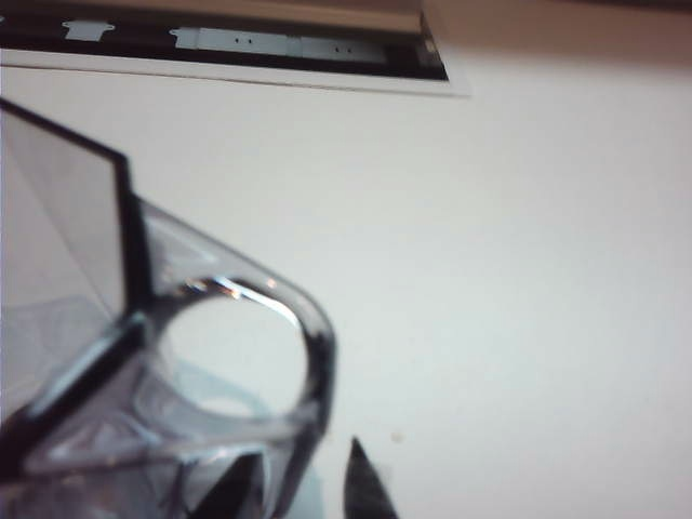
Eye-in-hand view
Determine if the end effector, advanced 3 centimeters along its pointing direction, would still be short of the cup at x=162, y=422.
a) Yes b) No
a
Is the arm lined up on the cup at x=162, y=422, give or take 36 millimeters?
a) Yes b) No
b
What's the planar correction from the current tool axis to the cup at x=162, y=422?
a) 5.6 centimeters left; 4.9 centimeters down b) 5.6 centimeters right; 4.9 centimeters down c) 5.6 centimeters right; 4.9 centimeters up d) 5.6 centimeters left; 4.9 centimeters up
a
